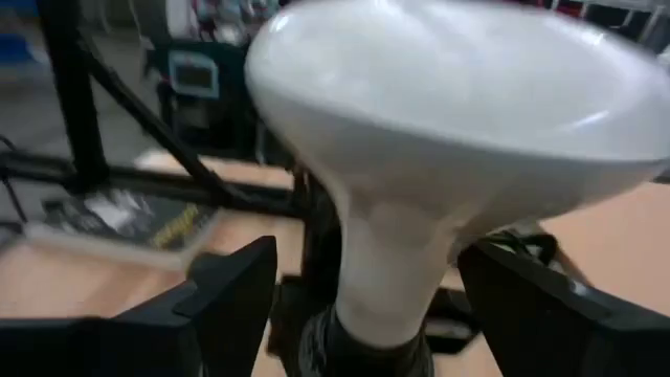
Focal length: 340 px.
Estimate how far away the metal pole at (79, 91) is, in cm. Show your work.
Physical size ≈ 4.6 cm
Endpoints: (59, 95), (92, 89)
Size in pixels = √((92 - 59)² + (95 - 89)²) = 34 px
Depth = focal length × physical size / size in pixels = 340 × 4.6 / 34 = 46.0 cm
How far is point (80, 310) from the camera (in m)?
0.360
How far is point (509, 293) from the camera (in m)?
0.079
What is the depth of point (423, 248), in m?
0.098
